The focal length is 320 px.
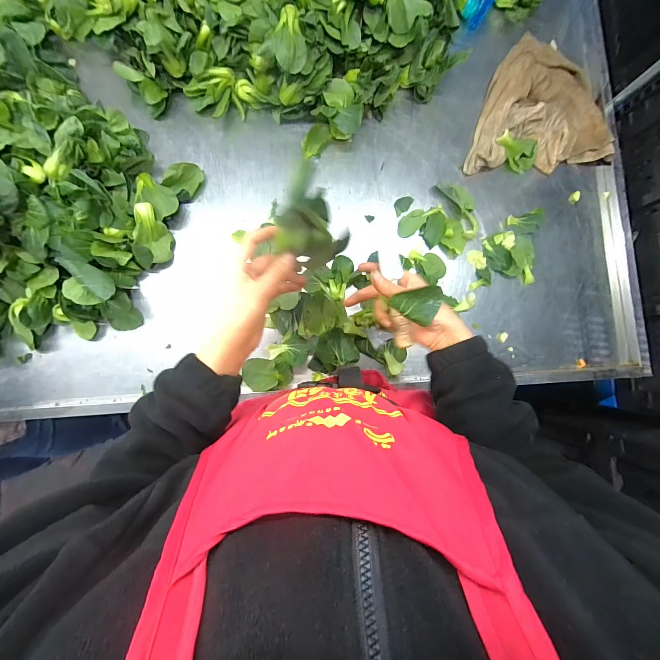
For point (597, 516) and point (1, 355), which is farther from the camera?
point (1, 355)

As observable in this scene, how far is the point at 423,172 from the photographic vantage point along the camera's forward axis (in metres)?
0.620

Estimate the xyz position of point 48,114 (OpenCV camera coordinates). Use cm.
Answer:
(-43.8, -33.6, 50.5)

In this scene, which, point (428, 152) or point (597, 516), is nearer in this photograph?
point (597, 516)

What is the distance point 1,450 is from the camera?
841 millimetres

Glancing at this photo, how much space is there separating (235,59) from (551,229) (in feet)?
2.135

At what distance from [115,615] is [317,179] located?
626mm

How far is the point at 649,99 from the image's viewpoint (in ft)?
1.886

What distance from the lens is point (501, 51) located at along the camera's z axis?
63.9 centimetres

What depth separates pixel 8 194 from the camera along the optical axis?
1.488ft

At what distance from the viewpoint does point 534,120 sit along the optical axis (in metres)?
0.599

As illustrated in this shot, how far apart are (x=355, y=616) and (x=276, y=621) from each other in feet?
0.125

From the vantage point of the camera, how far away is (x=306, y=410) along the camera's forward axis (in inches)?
11.99

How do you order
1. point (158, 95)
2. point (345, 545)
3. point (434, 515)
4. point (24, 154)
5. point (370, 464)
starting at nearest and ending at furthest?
point (345, 545) < point (434, 515) < point (370, 464) < point (24, 154) < point (158, 95)

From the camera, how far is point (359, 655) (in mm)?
140

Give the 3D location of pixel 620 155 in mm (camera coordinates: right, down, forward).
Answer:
(547, -329, 609)

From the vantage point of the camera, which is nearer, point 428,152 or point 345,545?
point 345,545

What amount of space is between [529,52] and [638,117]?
0.770ft

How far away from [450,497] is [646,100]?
2.631 feet

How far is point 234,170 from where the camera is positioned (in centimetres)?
60.7

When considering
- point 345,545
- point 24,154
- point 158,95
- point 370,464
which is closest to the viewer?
point 345,545

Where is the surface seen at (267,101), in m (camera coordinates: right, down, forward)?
(-0.116, -0.422, 0.600)

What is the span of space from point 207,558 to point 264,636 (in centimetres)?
5.3
